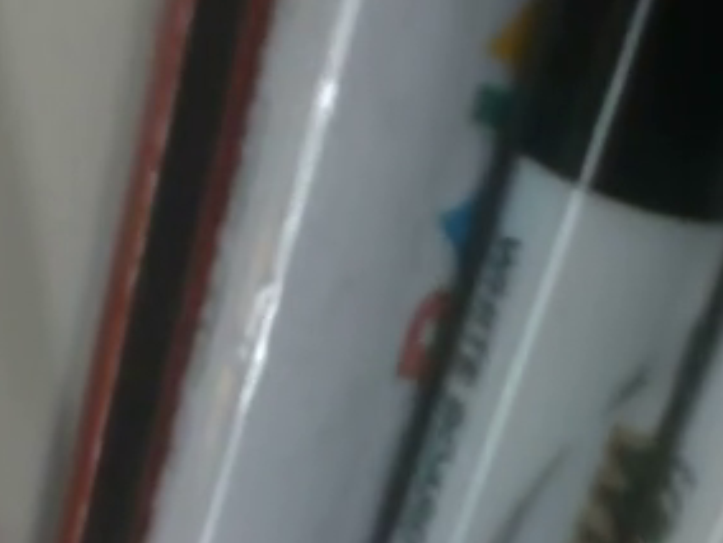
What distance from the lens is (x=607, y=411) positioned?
95mm

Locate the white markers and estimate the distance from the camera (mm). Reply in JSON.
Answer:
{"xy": [650, 506], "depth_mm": 96}

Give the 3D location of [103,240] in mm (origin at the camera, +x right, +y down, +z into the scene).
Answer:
(-19, -2, 113)

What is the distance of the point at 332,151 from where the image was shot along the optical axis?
9.4 centimetres

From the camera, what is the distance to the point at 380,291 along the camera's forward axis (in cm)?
9.7

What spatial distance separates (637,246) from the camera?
0.091 m

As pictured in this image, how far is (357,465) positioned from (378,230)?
1.7 cm

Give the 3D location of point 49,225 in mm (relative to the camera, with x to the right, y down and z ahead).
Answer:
(-22, -3, 112)

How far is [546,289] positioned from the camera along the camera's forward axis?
93mm

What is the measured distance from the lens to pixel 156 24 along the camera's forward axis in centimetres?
10.7

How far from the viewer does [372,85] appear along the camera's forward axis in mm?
92

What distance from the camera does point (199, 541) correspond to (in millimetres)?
106

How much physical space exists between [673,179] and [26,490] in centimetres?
5.7

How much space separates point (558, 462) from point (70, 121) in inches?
1.66
